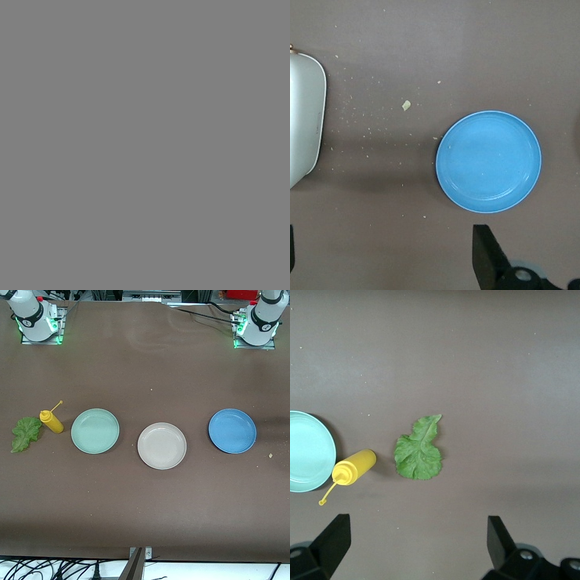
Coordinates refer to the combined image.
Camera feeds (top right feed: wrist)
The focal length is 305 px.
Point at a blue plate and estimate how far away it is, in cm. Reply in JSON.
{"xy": [488, 161], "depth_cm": 58.8}
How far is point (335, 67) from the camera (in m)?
0.57
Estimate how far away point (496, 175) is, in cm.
59.1
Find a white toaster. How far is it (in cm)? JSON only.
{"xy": [295, 105], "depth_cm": 42.5}
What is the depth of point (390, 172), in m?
0.59
